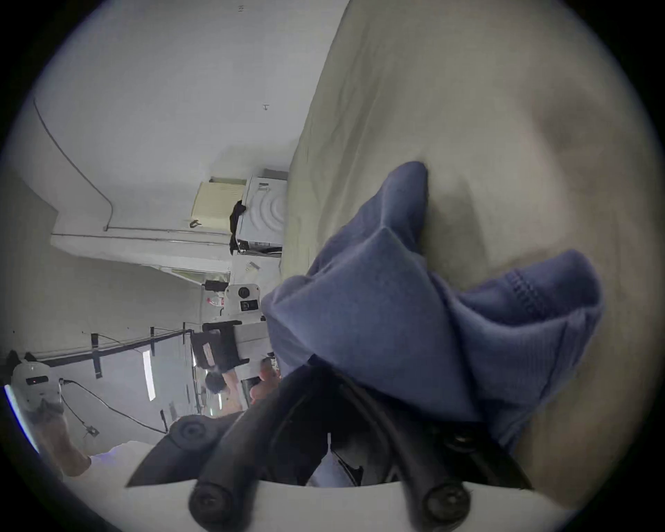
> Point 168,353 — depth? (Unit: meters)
approx. 3.922 m
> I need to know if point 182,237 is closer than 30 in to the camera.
nope
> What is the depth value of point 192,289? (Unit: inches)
approx. 212.4 in
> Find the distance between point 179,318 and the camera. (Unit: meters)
approx. 4.927 m
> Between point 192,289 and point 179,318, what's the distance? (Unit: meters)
approx. 1.056 m
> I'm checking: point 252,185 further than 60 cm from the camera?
yep
